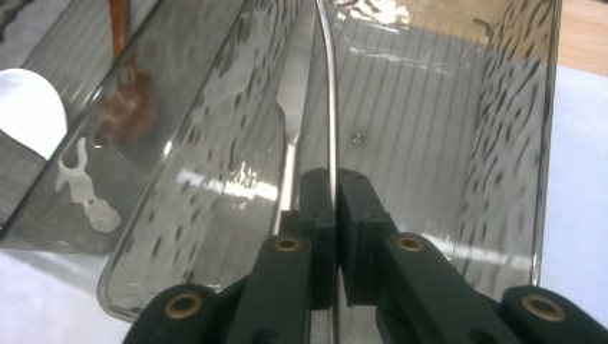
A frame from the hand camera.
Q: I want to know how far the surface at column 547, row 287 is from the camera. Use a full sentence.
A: The surface at column 547, row 287 sits 7.2 inches from the camera.
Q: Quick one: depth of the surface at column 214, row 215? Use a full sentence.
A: Judging by eye, the surface at column 214, row 215 is 7.9 inches from the camera.
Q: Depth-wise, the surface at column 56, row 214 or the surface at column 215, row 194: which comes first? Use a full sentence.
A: Between the surface at column 56, row 214 and the surface at column 215, row 194, the one more in the foreground is the surface at column 56, row 214.
